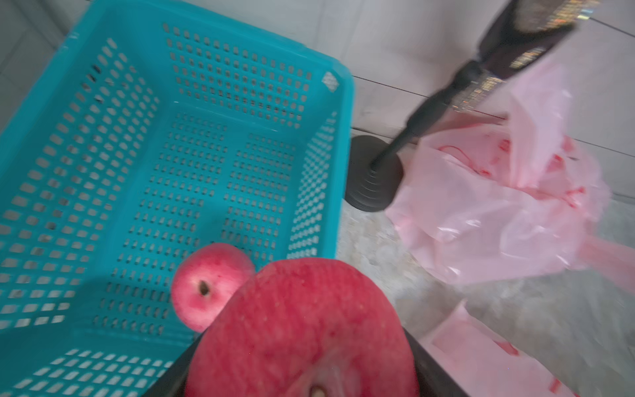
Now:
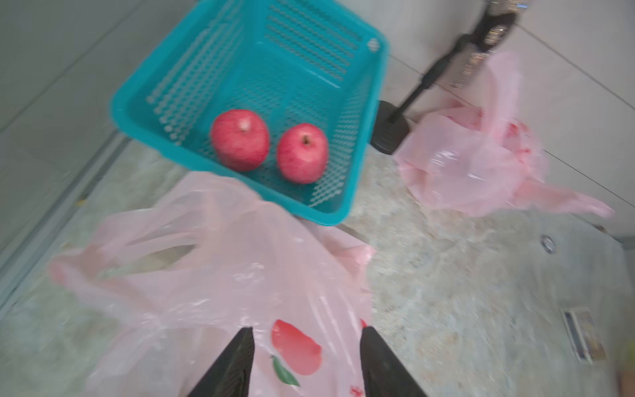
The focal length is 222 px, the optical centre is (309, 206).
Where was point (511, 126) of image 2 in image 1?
[553, 159]
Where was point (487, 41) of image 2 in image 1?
[512, 65]
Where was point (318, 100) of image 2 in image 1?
[272, 165]
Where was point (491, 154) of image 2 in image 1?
[530, 219]
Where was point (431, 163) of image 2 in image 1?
[441, 233]
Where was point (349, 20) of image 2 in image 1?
[284, 54]
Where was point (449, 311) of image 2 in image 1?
out of view
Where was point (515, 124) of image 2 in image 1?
[559, 155]
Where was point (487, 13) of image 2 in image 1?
[513, 26]
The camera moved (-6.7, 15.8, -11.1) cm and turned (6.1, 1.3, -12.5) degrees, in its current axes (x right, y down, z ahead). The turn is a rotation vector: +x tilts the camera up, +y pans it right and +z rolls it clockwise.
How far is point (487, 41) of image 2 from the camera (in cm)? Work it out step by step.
In image 1: (512, 65)
Lens distortion: small, but non-square pixels can throw off triangulation
Depth by eye ~ 29.4 cm
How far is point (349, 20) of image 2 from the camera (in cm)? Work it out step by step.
In image 1: (284, 54)
Lens distortion: small, but non-square pixels can throw off triangulation
Depth by eye ~ 36.8 cm
